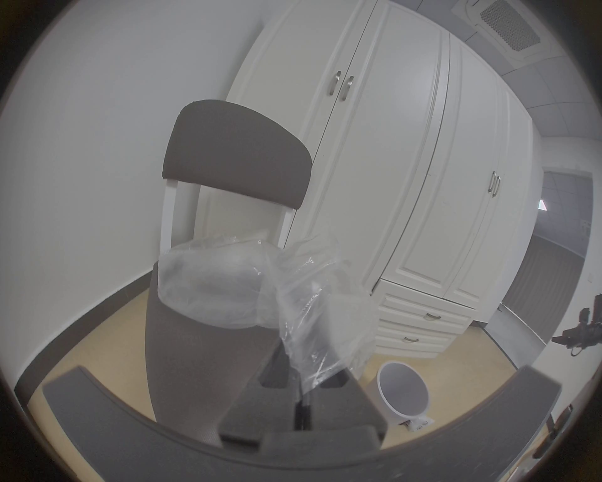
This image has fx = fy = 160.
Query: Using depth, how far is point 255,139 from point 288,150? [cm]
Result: About 10.2 cm
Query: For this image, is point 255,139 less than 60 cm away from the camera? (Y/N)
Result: Y
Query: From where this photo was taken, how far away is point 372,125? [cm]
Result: About 44.7 cm
